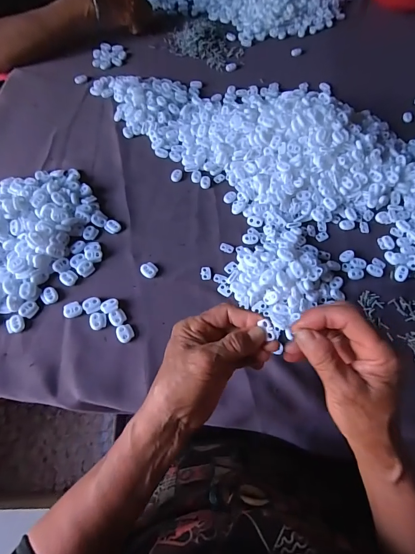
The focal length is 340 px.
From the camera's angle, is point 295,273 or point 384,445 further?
point 295,273

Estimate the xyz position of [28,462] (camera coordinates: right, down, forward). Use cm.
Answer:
(-42.3, 43.8, 81.1)

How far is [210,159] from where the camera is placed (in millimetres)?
548

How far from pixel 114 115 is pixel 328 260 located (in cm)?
43.4

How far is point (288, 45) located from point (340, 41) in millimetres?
119

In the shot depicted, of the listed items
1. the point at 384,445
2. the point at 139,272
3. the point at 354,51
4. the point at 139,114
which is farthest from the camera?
the point at 354,51

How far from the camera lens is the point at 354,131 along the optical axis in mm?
541

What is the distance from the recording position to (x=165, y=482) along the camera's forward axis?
363mm

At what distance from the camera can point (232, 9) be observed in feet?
2.50

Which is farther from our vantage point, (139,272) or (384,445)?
(139,272)

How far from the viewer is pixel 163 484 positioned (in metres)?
0.36

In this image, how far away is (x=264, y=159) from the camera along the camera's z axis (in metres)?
0.53

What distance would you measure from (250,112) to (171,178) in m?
0.17

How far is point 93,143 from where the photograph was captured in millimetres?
566

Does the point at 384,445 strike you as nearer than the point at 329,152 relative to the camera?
Yes

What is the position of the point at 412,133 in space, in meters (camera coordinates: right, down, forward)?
(0.370, -0.259, 0.621)

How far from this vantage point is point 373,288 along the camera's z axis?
18.22 inches

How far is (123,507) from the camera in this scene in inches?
10.80

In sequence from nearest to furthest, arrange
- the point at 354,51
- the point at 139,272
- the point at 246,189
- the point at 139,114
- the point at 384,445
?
the point at 384,445 → the point at 139,272 → the point at 246,189 → the point at 139,114 → the point at 354,51

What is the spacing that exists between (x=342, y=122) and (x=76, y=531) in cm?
60.2

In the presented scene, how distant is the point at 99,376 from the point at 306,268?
288 mm

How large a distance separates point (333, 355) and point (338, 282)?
224mm

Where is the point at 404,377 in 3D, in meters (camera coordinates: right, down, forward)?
(0.248, 0.126, 0.431)
